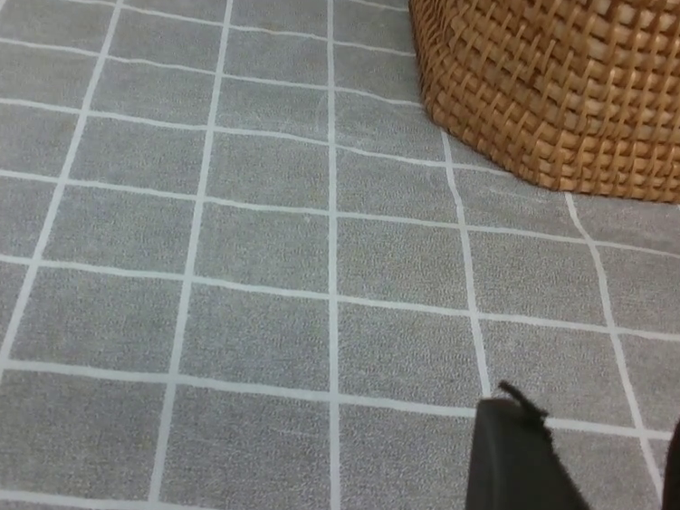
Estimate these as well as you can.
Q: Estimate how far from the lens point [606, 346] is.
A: 28 cm
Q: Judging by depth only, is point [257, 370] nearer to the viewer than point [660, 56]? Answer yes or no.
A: yes
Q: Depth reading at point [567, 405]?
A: 26 cm
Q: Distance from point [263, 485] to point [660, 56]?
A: 20 cm
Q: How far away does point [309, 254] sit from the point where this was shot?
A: 28 cm
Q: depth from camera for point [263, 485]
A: 21 cm
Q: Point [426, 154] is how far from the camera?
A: 33 cm
